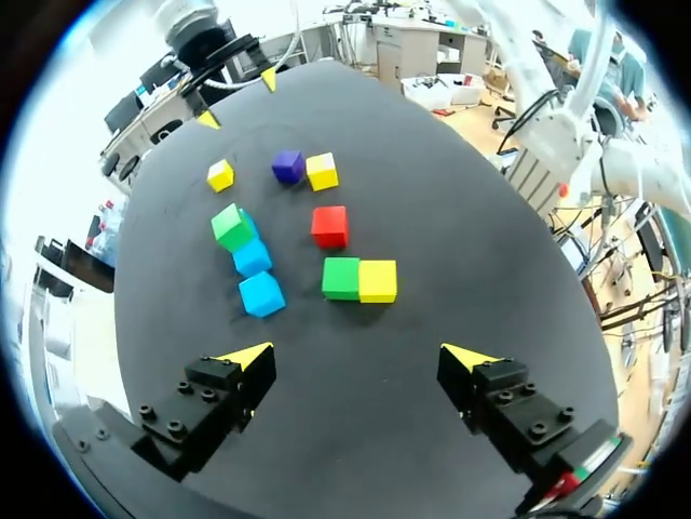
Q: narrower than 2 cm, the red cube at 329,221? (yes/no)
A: No.
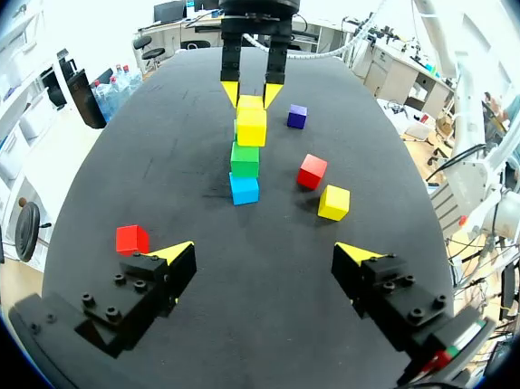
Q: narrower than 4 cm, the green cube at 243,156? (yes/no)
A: Yes.
